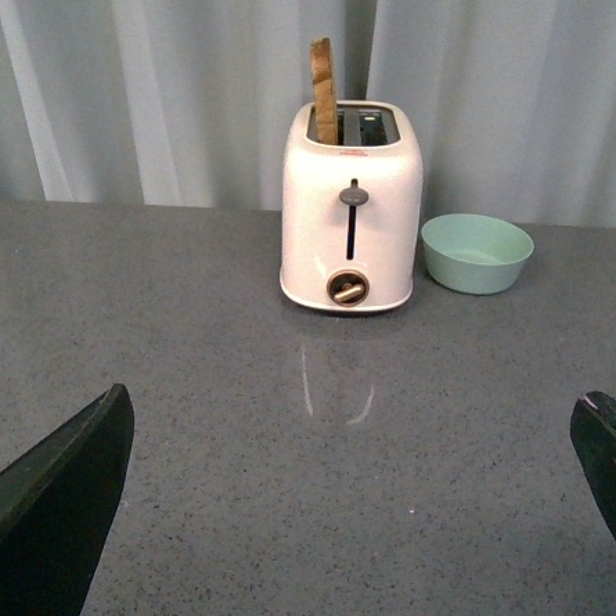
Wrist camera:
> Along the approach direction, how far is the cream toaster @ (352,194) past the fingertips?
The remaining forward travel before the fingers are even with the cream toaster @ (352,194) is 0.35 m.
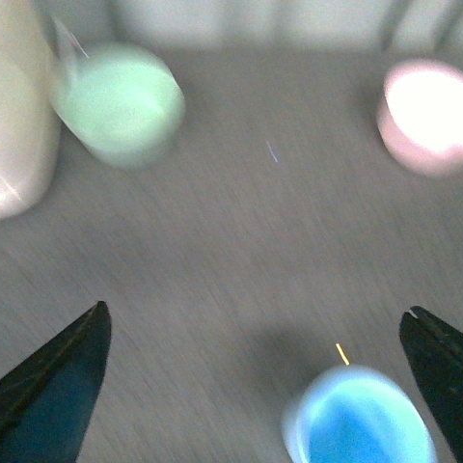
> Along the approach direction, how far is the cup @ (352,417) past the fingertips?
The remaining forward travel before the fingers are even with the cup @ (352,417) is 0.10 m.
